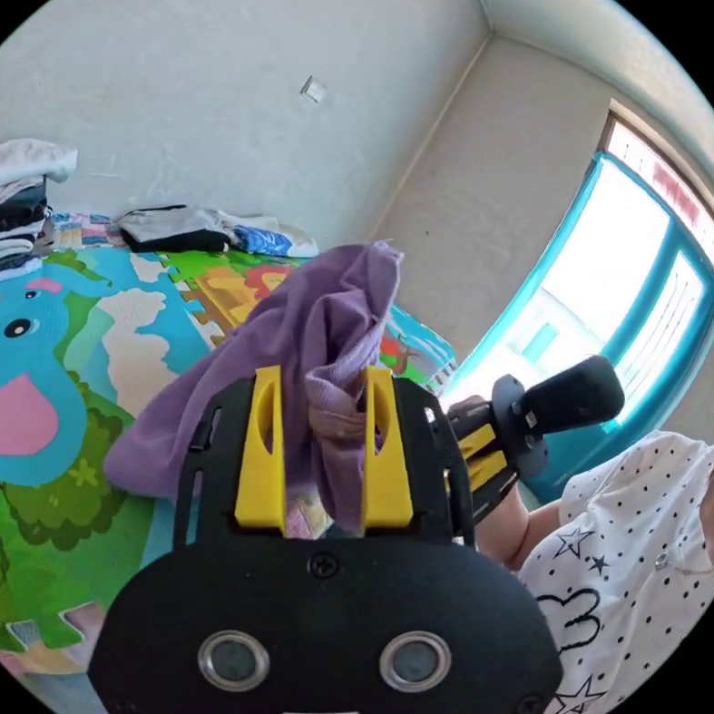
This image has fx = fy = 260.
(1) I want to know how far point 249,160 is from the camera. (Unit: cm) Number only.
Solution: 78.2
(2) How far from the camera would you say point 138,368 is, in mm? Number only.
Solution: 244
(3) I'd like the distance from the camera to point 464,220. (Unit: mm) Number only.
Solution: 1520
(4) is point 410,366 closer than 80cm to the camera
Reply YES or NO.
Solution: YES
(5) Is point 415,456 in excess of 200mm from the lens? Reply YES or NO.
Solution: NO
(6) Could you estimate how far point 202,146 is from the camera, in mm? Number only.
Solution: 602
